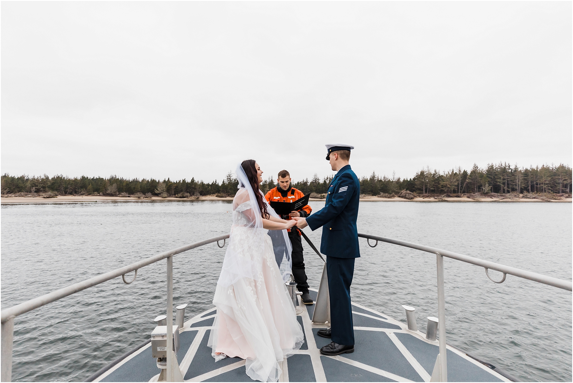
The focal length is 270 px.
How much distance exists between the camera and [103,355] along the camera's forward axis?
5805mm

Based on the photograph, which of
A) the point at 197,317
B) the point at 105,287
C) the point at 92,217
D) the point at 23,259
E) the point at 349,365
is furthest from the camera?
the point at 92,217

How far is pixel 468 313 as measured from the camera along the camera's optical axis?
8.38 metres

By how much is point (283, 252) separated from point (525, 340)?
7832 millimetres

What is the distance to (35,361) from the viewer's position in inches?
223

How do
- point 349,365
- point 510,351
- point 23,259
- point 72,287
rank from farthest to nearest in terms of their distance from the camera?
point 23,259
point 510,351
point 349,365
point 72,287

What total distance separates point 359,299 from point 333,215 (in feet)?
24.3

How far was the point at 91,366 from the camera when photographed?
5453 millimetres

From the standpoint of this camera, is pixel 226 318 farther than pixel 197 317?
No

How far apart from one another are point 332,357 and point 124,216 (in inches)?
1609

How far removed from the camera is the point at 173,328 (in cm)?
214

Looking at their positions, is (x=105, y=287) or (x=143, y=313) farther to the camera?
(x=105, y=287)

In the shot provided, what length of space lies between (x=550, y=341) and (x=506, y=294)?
369cm

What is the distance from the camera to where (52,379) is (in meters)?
5.04

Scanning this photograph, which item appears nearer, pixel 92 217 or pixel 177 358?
pixel 177 358

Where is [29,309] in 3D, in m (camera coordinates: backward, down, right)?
(-1.04, 0.46, -1.00)

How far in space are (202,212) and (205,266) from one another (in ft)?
109

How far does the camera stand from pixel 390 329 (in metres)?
3.33

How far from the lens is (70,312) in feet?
26.7

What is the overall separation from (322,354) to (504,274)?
1.91m

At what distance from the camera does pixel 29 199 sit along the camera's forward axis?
76188mm

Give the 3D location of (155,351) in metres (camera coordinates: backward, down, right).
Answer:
(-2.07, 1.24, -1.01)

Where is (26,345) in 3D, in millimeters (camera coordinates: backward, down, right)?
(-6266, 3604, -6090)
